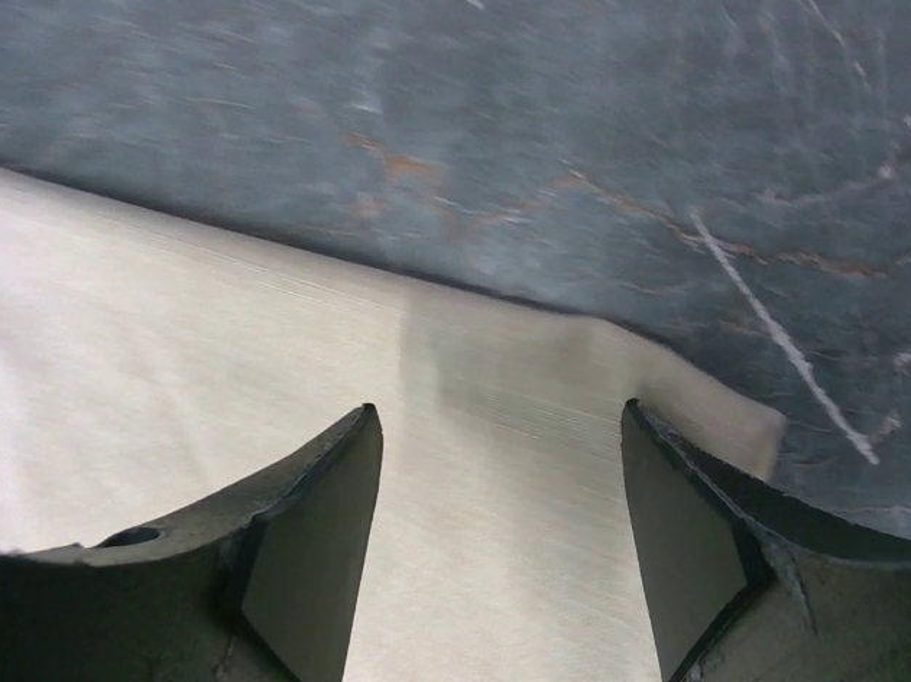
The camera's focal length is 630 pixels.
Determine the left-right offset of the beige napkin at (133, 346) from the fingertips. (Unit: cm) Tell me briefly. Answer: Looks like 12.9 centimeters to the left.
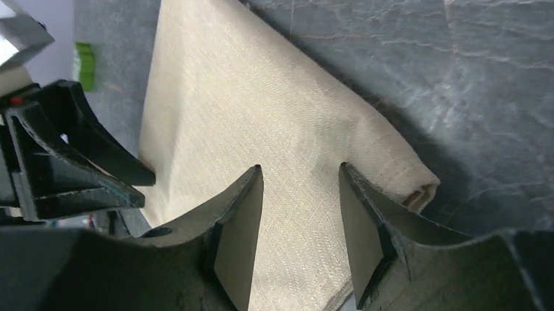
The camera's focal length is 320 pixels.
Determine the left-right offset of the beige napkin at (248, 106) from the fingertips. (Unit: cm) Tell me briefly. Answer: Looks like 3.5 centimeters to the left.
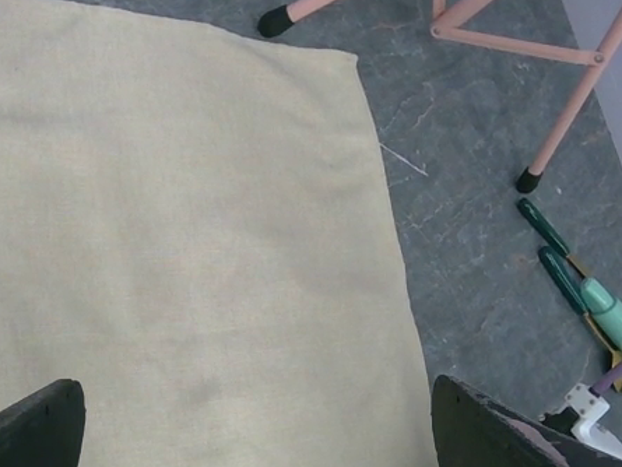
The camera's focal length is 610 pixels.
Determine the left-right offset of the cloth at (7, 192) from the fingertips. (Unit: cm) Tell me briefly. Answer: Looks like 15.6 centimeters to the left.
